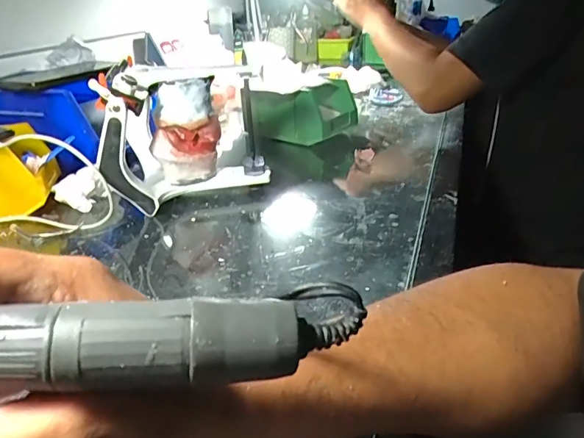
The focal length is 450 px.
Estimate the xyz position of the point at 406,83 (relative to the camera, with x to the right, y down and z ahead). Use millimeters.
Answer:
(229, -271, 908)

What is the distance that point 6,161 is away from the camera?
485mm

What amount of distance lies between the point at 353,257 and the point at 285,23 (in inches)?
57.13

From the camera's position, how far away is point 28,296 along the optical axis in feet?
0.487

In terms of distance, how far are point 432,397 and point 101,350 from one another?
15.9 cm

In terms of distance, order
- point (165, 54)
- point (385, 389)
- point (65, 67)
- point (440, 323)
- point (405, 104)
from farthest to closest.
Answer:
1. point (165, 54)
2. point (405, 104)
3. point (65, 67)
4. point (440, 323)
5. point (385, 389)

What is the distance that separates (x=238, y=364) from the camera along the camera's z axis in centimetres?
14.1

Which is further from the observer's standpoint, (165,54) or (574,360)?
(165,54)

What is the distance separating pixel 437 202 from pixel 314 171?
27.1 centimetres

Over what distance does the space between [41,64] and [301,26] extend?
109.6cm

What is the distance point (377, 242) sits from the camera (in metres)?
0.442

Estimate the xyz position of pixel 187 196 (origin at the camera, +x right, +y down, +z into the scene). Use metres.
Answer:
(-0.129, -0.028, 0.561)

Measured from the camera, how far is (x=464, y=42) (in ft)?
2.215

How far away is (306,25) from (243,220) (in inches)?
52.41

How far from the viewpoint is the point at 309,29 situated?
1594mm

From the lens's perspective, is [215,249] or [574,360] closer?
[574,360]

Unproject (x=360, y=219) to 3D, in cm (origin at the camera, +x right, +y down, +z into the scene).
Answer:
(7.3, 0.0, 48.6)

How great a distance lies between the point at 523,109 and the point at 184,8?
936 mm

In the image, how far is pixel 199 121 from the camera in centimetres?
50.3

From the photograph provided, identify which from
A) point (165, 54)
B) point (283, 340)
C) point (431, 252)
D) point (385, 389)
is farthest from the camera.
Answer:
point (165, 54)

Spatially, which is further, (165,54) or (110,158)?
(165,54)

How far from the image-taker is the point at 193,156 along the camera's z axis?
524 millimetres

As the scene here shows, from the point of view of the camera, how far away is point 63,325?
0.134 meters
